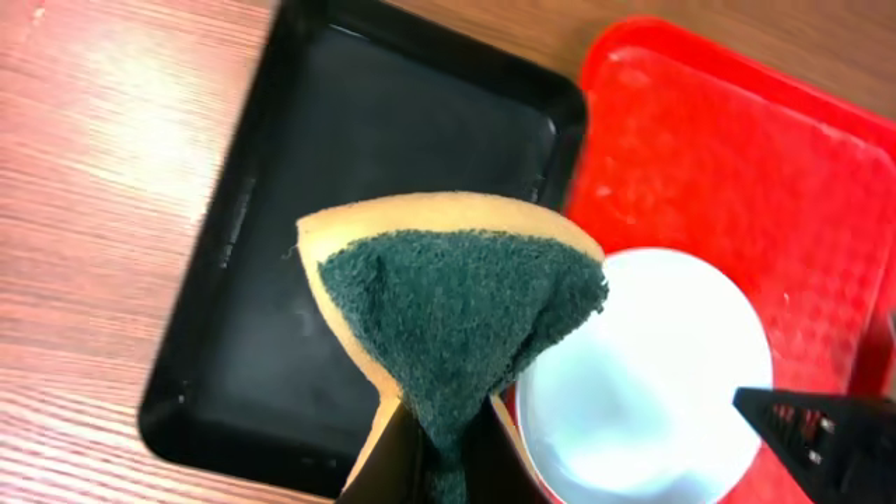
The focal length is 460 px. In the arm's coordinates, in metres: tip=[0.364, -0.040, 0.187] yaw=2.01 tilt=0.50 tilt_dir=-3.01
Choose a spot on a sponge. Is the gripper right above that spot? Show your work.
Sponge: pixel (455, 301)
Spot straight below the gripper: (444, 413)
Offset right in the image ≈ -0.001 m
Offset up in the image ≈ 0.025 m
Image right, in the arm's axes = (cos(yaw), sin(yaw)) = (cos(2.01), sin(2.01)) = (-0.425, 0.905)
Image up, in the arm's axes = (-sin(yaw), cos(yaw)) = (-0.905, -0.425)
Move = offset right × image right + offset up × image up = -0.001 × (-0.425, 0.905) + 0.025 × (-0.905, -0.425) = (-0.022, -0.012) m
Goal = tip + move = (0.364, -0.040) + (-0.022, -0.012) = (0.342, -0.052) m
Distance to move = √((-0.022)² + (-0.012)²) = 0.025 m
Lined up (within 0.02 m)? 0.025 ≥ 0.02, so no
